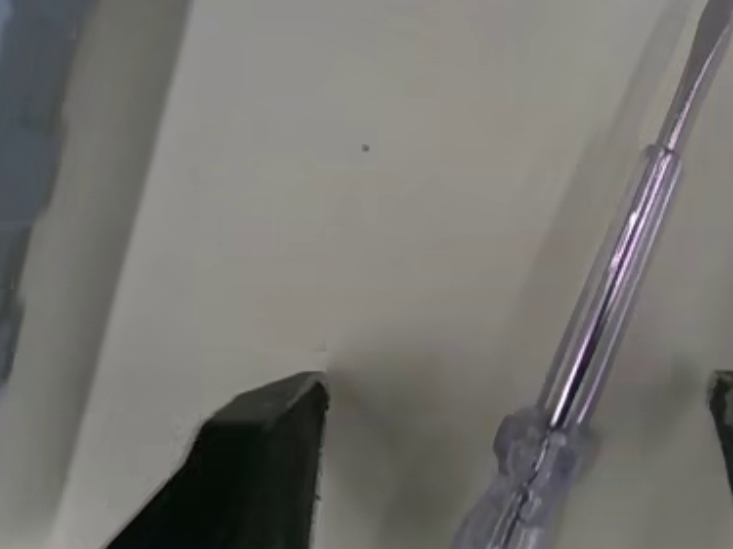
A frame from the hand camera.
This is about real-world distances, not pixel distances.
> Can you estimate how far point column 683, row 38 is from point column 436, row 30?
1.2 inches
> For this image, determine the depth of point column 403, row 219.
4.0 inches
> What's the distance between point column 507, row 520 and point column 474, row 335?
1.0 inches
> Give me the depth of point column 528, row 346.
3.9 inches
> i need the depth for point column 683, row 38
3.8 inches
> I want to know how far point column 474, row 335 is from the camera.
4.0 inches
